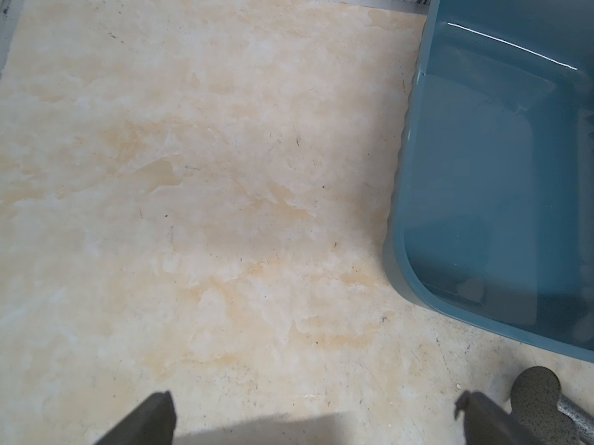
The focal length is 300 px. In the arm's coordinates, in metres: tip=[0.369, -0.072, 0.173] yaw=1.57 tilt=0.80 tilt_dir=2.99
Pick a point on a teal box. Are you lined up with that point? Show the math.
Teal box: at (543, 180)
Where the gripper would land if lowered straight down: (279, 362)
Error right in the image ≈ 0.277 m
Error up in the image ≈ 0.166 m
Image right, in the arm's axes = (cos(yaw), sin(yaw)) = (cos(1.57), sin(1.57)) = (0.001, 1.000)
Image up, in the arm's axes = (-sin(yaw), cos(yaw)) = (-1.000, 0.001)
Move = error right × image right + error up × image up = 0.277 × (0.001, 1.000) + 0.166 × (-1.000, 0.001) = (-0.166, 0.277) m
Goal = tip + move = (0.369, -0.072) + (-0.166, 0.277) = (0.203, 0.205) m
Distance to move = √((-0.166)² + 0.277²) = 0.323 m
Lined up (within 0.02 m)? 0.323 ≥ 0.02, so no
